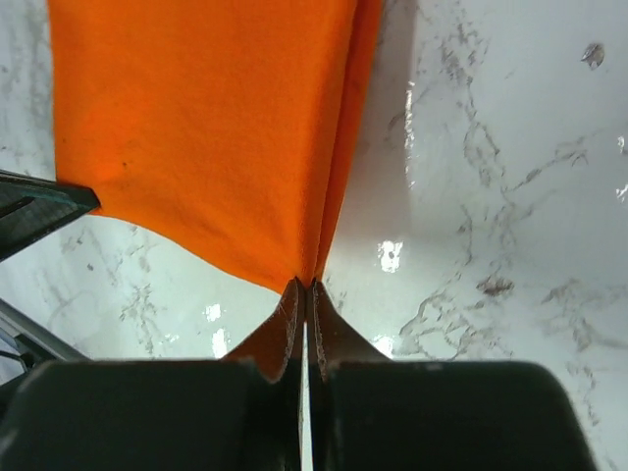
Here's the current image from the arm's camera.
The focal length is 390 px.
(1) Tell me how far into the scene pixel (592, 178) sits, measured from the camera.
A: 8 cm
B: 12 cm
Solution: B
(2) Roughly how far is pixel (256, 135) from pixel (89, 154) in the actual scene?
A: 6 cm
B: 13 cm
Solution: B
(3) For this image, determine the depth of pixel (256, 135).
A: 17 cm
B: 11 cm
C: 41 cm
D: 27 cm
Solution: A
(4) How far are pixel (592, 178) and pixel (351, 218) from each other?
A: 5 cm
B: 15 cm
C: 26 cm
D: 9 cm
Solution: D
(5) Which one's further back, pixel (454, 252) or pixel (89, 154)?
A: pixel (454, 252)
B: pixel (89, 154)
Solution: B
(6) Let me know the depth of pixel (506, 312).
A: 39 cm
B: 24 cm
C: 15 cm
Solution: C
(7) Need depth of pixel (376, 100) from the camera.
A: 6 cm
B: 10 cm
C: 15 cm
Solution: C
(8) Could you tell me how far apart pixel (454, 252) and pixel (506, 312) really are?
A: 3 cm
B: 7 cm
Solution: A
